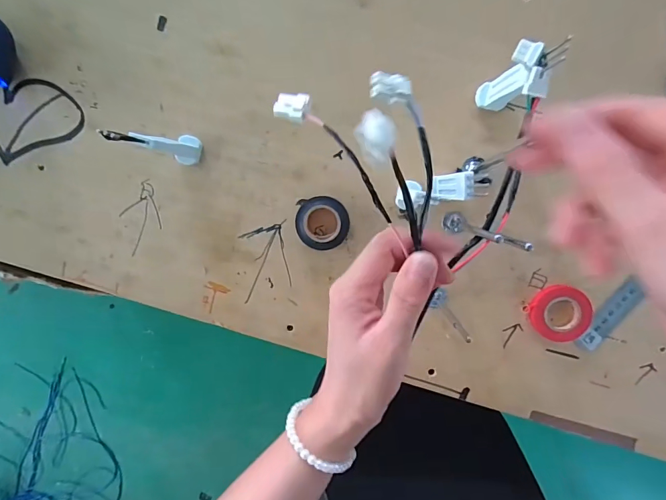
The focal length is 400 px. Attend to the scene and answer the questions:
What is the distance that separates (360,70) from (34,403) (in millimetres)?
1472

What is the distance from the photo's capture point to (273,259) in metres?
0.427

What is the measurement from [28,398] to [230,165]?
1346 mm

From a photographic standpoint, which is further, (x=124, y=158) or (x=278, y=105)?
(x=124, y=158)

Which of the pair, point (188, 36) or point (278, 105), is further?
point (188, 36)

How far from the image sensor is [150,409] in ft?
4.264

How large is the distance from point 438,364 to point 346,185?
218 millimetres

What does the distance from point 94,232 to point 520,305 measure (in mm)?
465

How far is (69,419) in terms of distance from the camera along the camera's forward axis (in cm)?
126.8

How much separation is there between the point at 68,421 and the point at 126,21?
4.327 ft

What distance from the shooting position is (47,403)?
1.271m

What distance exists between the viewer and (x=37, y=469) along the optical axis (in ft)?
4.332

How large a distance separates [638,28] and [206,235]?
47.1cm

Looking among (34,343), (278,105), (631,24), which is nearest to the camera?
(278,105)

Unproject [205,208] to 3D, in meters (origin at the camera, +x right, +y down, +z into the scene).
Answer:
(-0.135, -0.044, 0.423)

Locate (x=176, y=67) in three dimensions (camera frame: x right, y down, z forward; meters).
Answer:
(-0.158, -0.184, 0.404)

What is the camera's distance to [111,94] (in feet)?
1.344

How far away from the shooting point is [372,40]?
1.295 feet

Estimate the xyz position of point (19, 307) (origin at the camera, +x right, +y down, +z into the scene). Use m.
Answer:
(-0.954, 0.176, 1.219)

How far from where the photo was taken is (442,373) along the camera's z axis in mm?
439

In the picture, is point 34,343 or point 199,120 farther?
point 34,343

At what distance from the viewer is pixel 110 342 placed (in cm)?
126.3

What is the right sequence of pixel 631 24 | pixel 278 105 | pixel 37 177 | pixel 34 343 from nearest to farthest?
1. pixel 278 105
2. pixel 631 24
3. pixel 37 177
4. pixel 34 343
